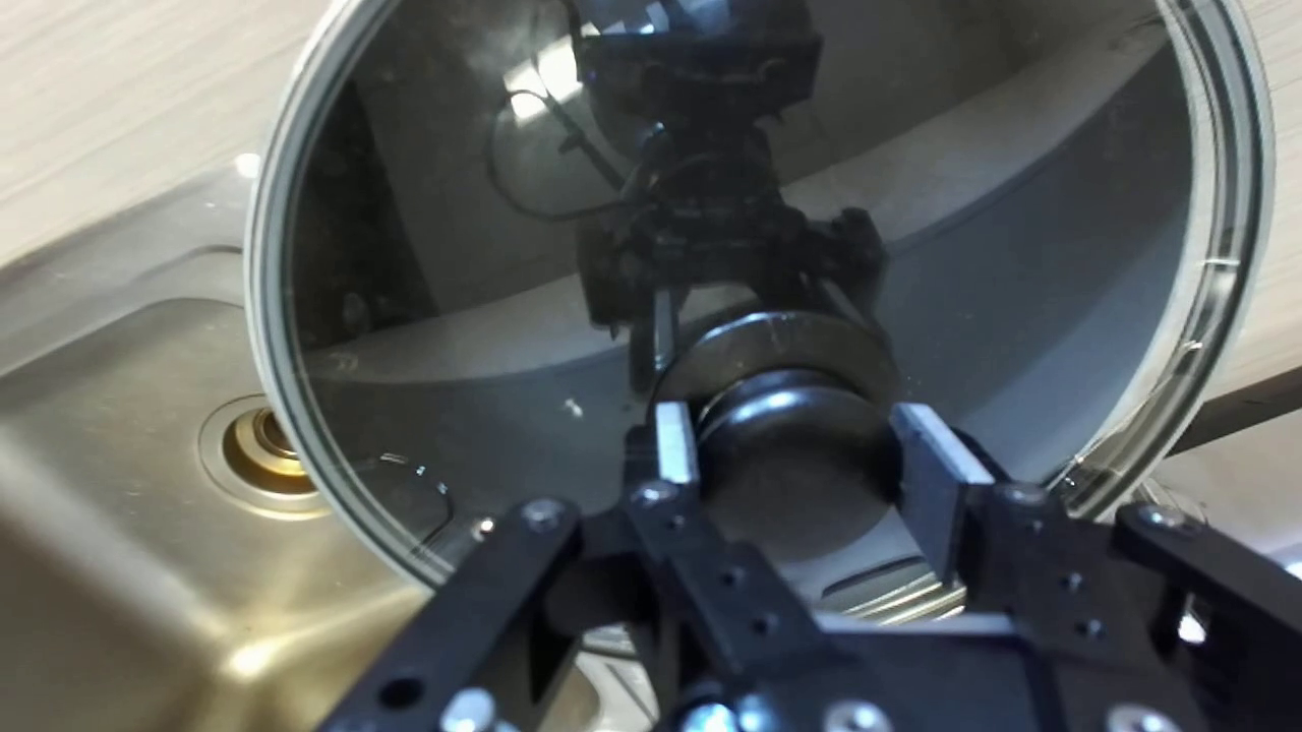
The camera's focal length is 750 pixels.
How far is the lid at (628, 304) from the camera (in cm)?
18.9
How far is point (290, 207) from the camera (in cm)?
17.3
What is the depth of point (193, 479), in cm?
58.4
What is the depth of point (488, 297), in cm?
19.5
